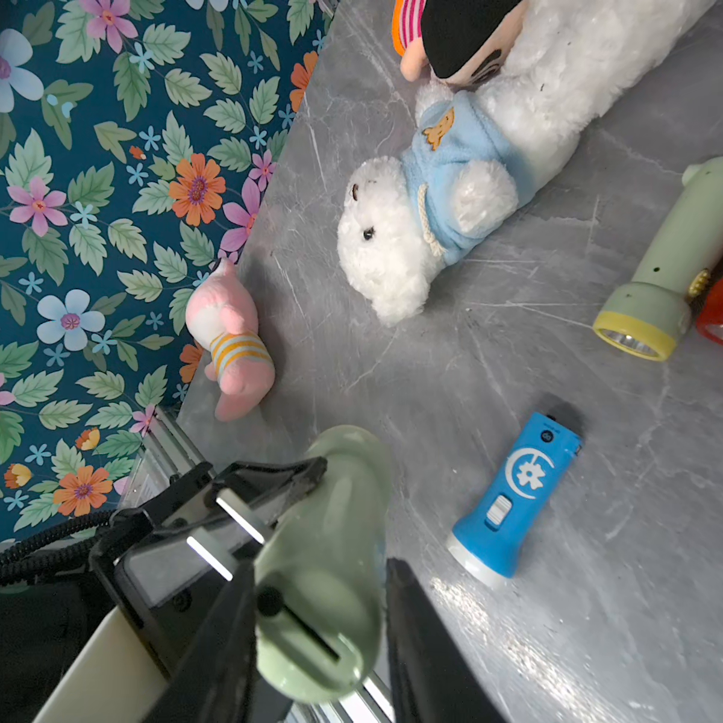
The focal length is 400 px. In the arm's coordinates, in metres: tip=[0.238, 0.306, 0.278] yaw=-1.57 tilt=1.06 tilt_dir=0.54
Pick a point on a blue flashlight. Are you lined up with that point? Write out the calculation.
Blue flashlight: at (484, 543)
Where the gripper would land if lowered vertically: (330, 581)
Gap right in the picture: about -0.049 m, ignoring height (the point only appears right of the landing spot because of the viewpoint)
Gap up in the picture: about 0.003 m
Picture right, in the arm's axes = (cos(yaw), sin(yaw)) = (cos(-1.57), sin(-1.57)) = (0.001, -1.000)
Picture up, in the arm's axes = (-sin(yaw), cos(yaw)) = (1.000, 0.001)
Move = gap right * picture right + gap up * picture up = -0.049 * (0.001, -1.000) + 0.003 * (1.000, 0.001) = (0.003, 0.049) m
Target = tip + move = (0.238, 0.306) + (0.003, 0.049) = (0.241, 0.355) m
Length of the move = sqrt(0.003^2 + 0.049^2) = 0.049 m
Lined up (within 0.02 m)? 0.049 >= 0.02, so no
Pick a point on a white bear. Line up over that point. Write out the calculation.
White bear: at (496, 139)
Where the gripper would land if lowered vertically: (330, 581)
Gap right in the picture: about 0.020 m
Gap up in the picture: about 0.251 m
Picture right, in the arm's axes = (cos(yaw), sin(yaw)) = (cos(-1.57), sin(-1.57)) = (0.001, -1.000)
Picture up, in the arm's axes = (-sin(yaw), cos(yaw)) = (1.000, 0.001)
Move = gap right * picture right + gap up * picture up = 0.020 * (0.001, -1.000) + 0.251 * (1.000, 0.001) = (0.251, -0.020) m
Target = tip + move = (0.238, 0.306) + (0.251, -0.020) = (0.489, 0.286) m
Length of the move = sqrt(0.251^2 + (-0.020)^2) = 0.252 m
Lined up before moving (within 0.02 m)? 0.252 >= 0.02, so no
